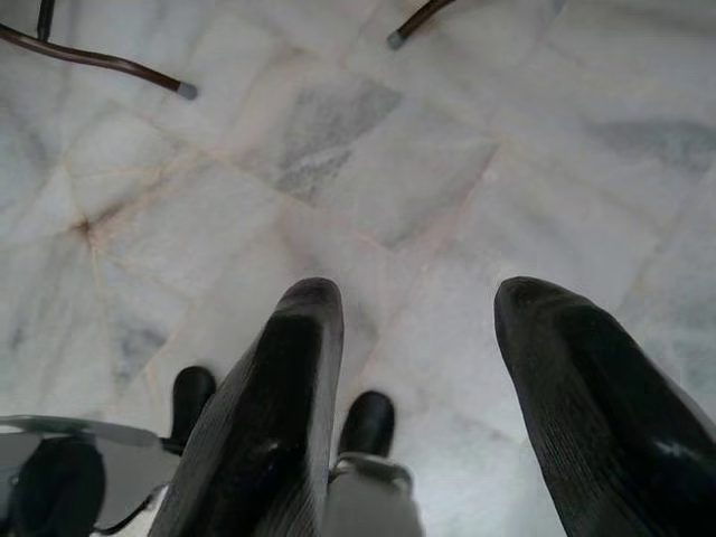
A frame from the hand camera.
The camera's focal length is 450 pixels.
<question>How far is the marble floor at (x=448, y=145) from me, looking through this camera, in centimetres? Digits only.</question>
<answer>74.6</answer>
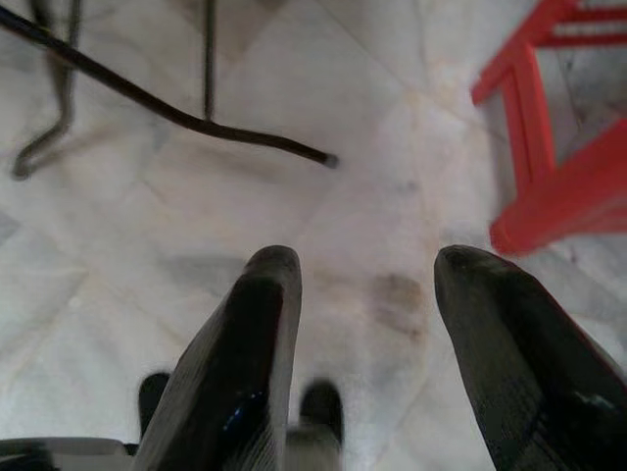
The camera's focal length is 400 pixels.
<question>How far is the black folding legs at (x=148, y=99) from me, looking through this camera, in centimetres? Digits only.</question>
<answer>56.1</answer>
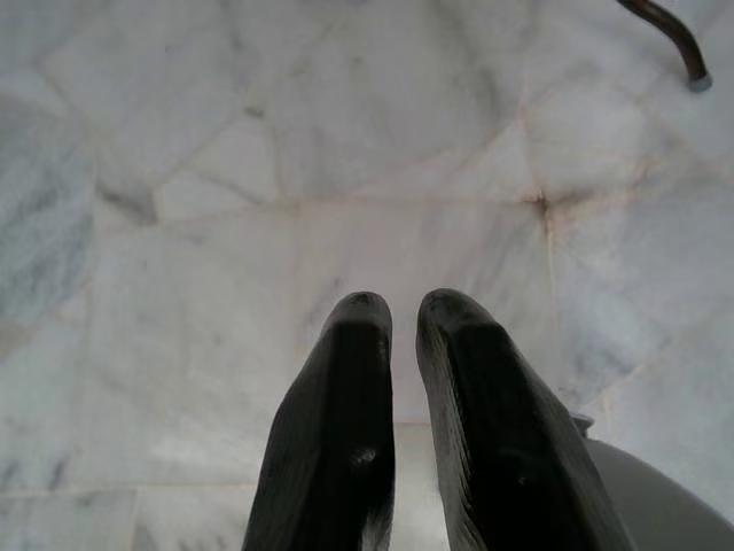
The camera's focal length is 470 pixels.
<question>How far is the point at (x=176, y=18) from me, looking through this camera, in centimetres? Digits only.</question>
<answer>82.6</answer>
